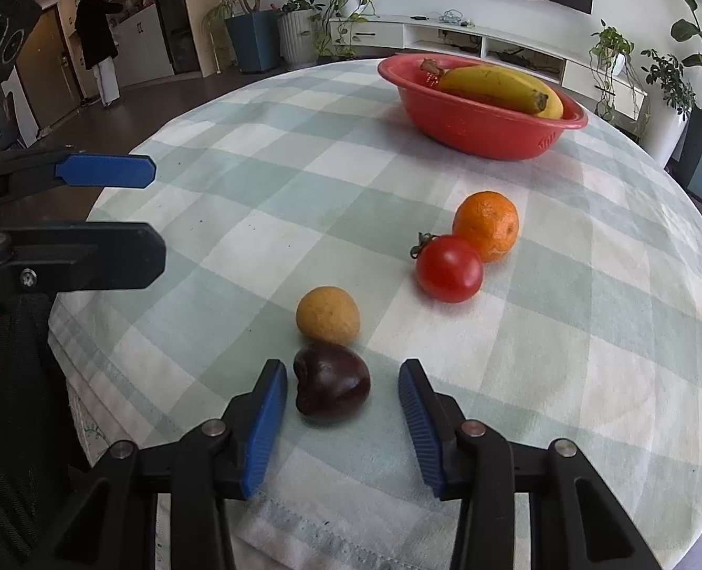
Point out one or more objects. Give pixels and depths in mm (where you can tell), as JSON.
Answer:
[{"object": "dark purple fruit", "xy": [333, 380], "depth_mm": 103}, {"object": "tomato", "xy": [449, 268], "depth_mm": 133}, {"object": "small yellow fruit", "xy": [327, 316], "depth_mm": 125}, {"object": "person", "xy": [96, 59]}, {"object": "red bowl", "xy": [488, 132], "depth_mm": 193}]

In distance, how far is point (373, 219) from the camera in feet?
0.616

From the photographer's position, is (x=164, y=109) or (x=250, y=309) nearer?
(x=250, y=309)

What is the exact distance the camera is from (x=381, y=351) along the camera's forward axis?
0.135m

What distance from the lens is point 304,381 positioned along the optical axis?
4.11 inches

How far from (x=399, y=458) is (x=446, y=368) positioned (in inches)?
1.68

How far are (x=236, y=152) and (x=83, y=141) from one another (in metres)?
2.945

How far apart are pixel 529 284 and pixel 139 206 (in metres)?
0.283

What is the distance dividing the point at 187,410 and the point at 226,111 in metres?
0.346

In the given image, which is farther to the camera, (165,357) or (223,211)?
(223,211)

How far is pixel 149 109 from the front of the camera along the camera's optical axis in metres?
1.935

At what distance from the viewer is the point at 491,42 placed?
4.653 ft

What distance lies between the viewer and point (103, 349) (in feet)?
0.435

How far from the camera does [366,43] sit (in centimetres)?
161.5

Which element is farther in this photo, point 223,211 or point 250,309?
point 223,211

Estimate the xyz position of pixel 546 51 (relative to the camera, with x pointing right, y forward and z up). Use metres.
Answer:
(1.088, 1.170, 1.284)

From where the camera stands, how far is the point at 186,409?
11.6 centimetres

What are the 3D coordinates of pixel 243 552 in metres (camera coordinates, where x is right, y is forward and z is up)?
(-0.037, 0.080, -0.095)
